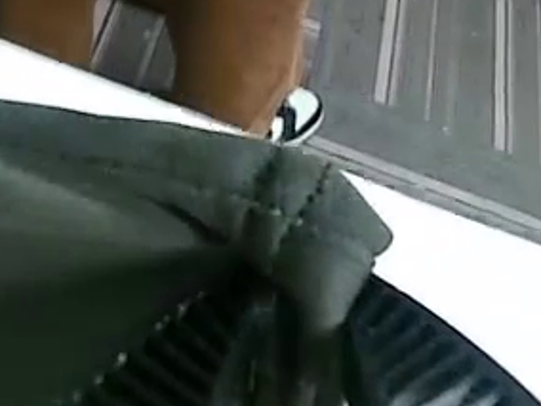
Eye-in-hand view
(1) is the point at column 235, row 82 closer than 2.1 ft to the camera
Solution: Nope.
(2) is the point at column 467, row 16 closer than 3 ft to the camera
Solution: Nope.
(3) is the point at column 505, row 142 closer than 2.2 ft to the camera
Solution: Nope.
